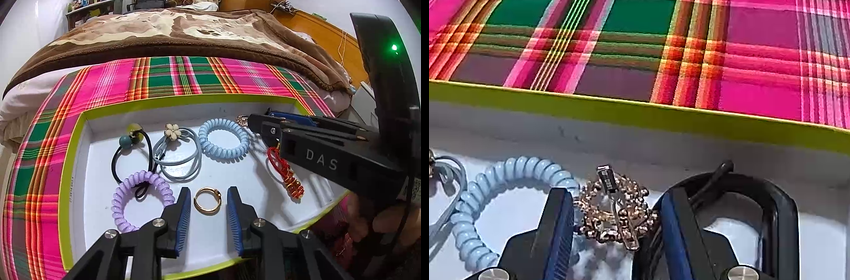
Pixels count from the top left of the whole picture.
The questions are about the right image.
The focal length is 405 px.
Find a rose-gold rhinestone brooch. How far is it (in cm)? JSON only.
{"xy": [618, 207], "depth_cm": 14.3}
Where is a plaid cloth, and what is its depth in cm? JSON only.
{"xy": [748, 29], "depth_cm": 20.6}
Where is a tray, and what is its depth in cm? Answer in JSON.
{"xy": [618, 110], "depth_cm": 14.6}
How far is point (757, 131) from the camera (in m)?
0.133
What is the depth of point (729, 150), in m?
0.140
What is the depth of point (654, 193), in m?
0.150
